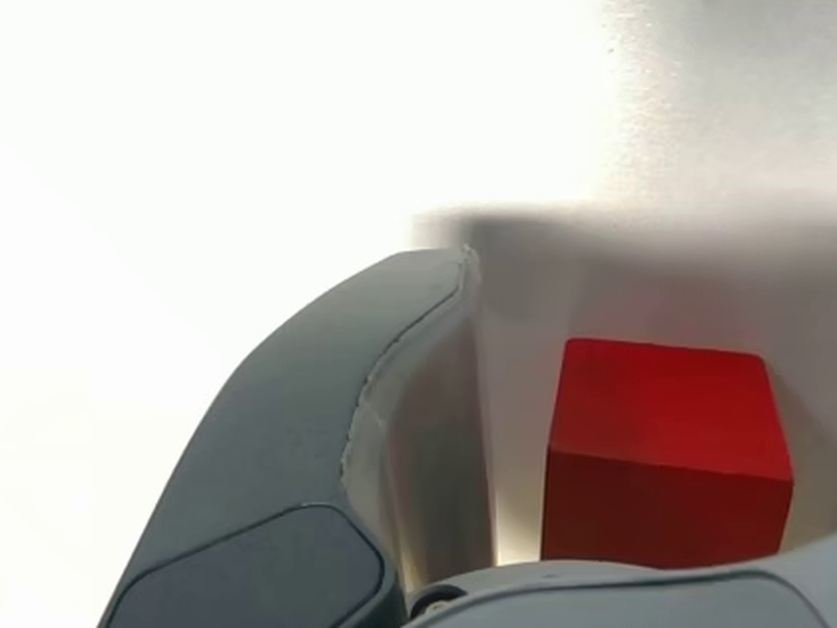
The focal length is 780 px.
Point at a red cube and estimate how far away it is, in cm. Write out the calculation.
Position in the image: (666, 465)
Edge pixels: (548, 446), (790, 467)
Size in the image = sqrt((790 - 548)^2 + (467 - 446)^2) = 243 px
Physical size: about 3.8 cm
Distance from the camera = focal length * physical size / size in the image = 780 * 3.8 / 243 = 12.2 cm
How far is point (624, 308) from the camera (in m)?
0.16
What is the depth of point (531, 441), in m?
0.18
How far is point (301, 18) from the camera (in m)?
0.14
